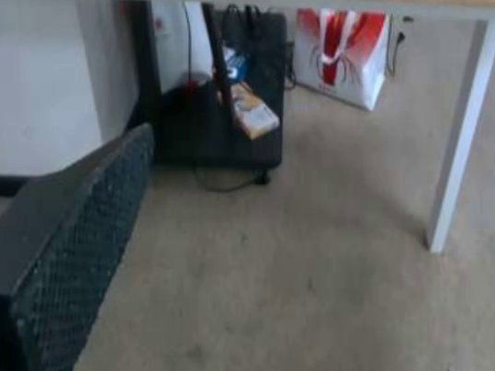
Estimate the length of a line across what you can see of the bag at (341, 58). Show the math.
Real span ~ 30.0 cm
Opposite edges: (293, 54), (384, 62)
Span in pixels = sqrt((384 - 293)**2 + (62 - 54)**2) = 91 px
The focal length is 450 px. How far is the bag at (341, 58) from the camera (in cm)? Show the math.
Depth = focal length * real span / span in pixels = 450 * 30.0 / 91 = 148.4 cm
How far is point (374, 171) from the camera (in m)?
1.250
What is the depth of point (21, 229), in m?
0.074
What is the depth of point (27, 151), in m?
1.044
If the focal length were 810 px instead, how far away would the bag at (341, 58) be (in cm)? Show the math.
Depth = focal length * real span / span in pixels = 810 * 30.0 / 91 = 267.0 cm
